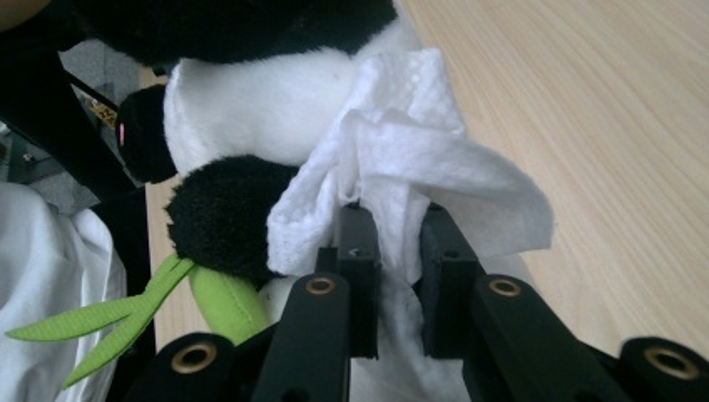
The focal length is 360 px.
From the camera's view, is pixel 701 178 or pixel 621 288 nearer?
pixel 621 288

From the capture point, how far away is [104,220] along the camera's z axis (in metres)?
0.393

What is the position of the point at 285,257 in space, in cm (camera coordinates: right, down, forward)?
(-2.0, 1.7, 10.8)

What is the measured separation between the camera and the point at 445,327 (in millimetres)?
76

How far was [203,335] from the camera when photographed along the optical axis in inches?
2.38

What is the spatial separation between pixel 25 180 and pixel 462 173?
1.517 m

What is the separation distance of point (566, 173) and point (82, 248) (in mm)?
410

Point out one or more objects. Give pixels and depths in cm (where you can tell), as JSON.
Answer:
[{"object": "white wipe", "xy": [410, 176], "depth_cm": 9.7}, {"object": "black ear", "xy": [221, 218]}]

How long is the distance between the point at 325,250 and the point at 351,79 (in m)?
0.073

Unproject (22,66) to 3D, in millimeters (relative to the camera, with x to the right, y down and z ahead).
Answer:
(-327, -133, 357)

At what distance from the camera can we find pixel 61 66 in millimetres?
397

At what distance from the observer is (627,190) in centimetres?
23.1

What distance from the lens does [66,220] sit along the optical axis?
0.359 metres

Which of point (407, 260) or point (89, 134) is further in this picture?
point (89, 134)

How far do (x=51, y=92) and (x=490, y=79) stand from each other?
46.0 centimetres

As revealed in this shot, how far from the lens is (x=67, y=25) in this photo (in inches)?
13.18

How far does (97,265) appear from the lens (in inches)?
12.97

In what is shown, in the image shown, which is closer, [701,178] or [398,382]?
[398,382]
